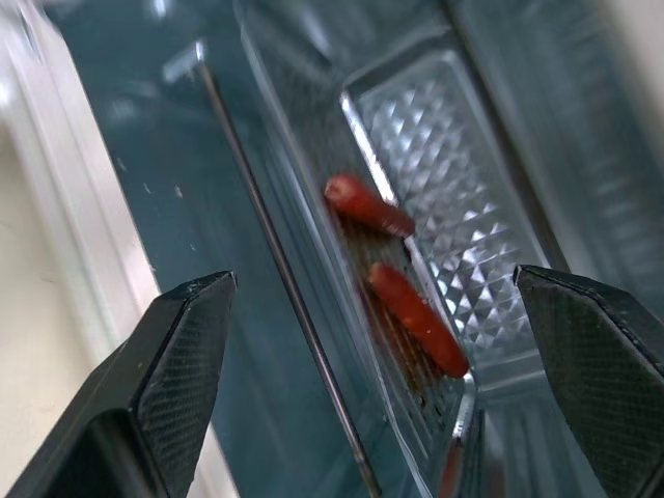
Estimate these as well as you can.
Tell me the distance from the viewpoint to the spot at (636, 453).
Roughly 6cm from the viewpoint.

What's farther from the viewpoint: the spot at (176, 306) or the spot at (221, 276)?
It's the spot at (221, 276).

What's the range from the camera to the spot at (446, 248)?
36cm or so.

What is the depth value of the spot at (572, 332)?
Its depth is about 8cm.

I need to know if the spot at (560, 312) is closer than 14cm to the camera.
Yes.

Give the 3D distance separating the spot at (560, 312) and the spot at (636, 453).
Estimated: 3cm.

